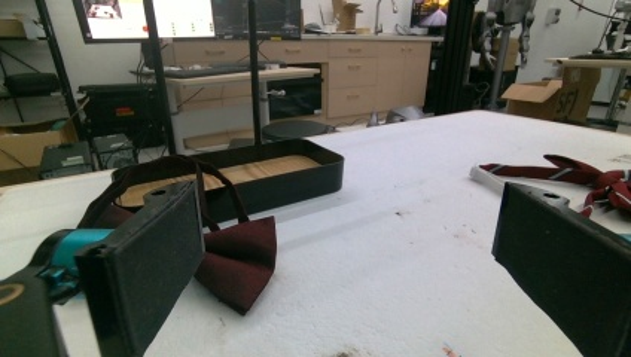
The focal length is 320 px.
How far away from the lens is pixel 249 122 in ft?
6.833

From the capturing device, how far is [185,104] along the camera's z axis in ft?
7.860

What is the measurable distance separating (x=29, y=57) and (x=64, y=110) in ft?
1.347

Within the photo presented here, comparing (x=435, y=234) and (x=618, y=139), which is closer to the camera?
(x=435, y=234)

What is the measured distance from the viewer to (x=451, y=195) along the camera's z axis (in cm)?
30.7

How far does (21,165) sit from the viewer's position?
1.880 meters

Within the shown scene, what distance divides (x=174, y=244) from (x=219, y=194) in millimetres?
180

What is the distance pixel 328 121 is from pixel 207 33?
163.9 cm

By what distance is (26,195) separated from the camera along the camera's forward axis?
1.012 feet

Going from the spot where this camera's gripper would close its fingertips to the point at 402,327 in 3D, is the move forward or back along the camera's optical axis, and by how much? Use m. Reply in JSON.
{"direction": "forward", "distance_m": 0.052}

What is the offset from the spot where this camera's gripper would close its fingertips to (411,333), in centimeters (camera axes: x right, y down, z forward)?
(3.9, 7.1, 4.8)

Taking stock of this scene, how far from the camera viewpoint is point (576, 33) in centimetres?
338.1

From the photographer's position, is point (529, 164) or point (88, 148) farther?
point (88, 148)

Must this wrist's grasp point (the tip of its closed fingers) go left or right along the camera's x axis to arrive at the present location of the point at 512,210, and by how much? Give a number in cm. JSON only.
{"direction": "right", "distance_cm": 4.3}

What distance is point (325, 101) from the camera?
3.052 meters

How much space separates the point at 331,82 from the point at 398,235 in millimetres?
2924

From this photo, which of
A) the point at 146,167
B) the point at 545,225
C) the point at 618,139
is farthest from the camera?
the point at 618,139

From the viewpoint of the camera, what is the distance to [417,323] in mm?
168

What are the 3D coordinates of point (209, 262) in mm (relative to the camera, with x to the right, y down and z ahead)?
(-61, 48, 185)

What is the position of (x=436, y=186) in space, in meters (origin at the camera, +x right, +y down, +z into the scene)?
(0.123, 0.008, 0.327)

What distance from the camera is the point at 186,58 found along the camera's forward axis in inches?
90.07

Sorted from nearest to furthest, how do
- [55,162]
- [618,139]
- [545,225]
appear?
[545,225] < [618,139] < [55,162]

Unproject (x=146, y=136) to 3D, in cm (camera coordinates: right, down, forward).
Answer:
(-133.8, -33.5, 254.4)

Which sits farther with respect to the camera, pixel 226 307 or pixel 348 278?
pixel 348 278

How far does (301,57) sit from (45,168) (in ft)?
6.823

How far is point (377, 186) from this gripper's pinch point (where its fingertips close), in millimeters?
220

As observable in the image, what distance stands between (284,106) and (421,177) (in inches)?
104.76
